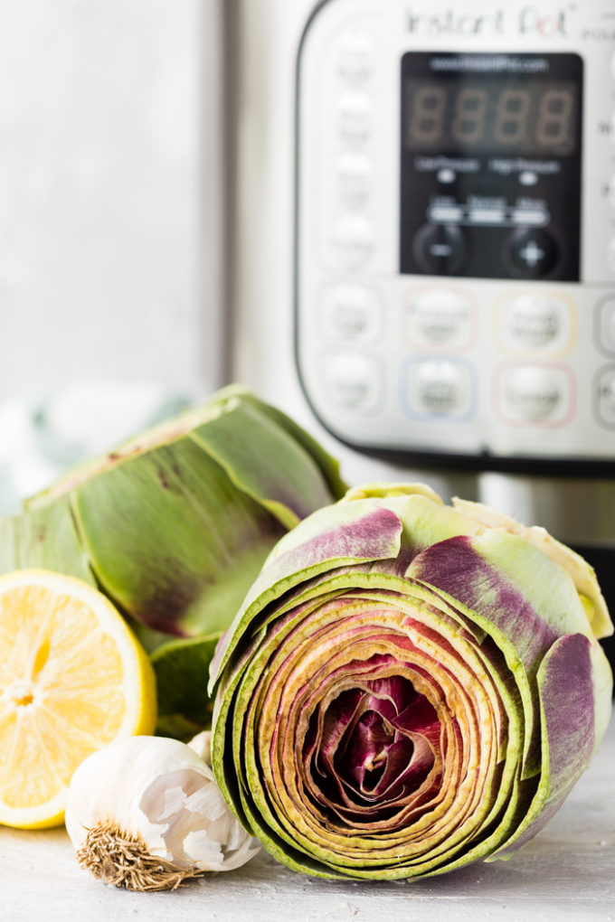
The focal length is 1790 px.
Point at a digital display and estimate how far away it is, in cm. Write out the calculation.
Position in the image: (491, 165)
Endpoints: (489, 52), (491, 277)
Apparent size = √((491 − 489)² + (277 − 52)²) = 225 px
Actual size ≈ 7.1 cm
Distance = focal length × actual size ÷ apparent size = 1790 × 7.1 ÷ 225 = 56.5 cm
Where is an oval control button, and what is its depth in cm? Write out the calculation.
Position in the image: (439, 318)
Endpoints: (407, 312), (471, 324)
Apparent size = √((471 − 407)² + (324 − 312)²) = 65 px
Actual size ≈ 2.1 cm
Distance = focal length × actual size ÷ apparent size = 1790 × 2.1 ÷ 65 = 57.8 cm
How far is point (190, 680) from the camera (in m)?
0.518
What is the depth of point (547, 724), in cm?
43.3
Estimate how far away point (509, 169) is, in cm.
56.6
